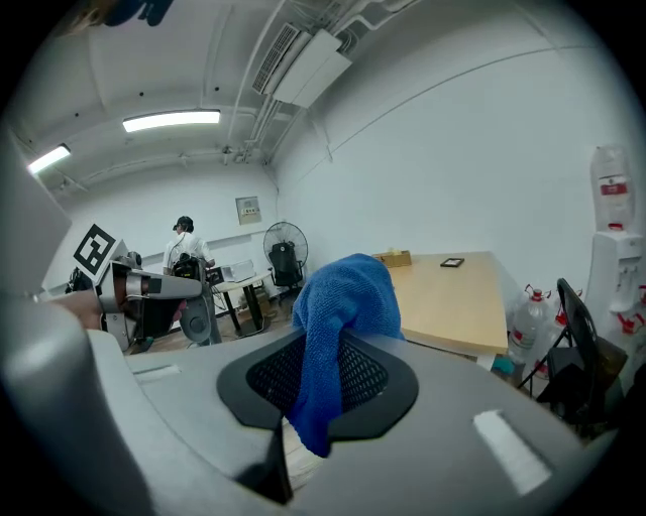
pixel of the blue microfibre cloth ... (339, 302)
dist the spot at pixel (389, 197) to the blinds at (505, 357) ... no blinds in view
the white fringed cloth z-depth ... no white fringed cloth in view
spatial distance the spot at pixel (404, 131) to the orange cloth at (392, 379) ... not in this picture
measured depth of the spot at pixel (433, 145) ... 3.0 feet
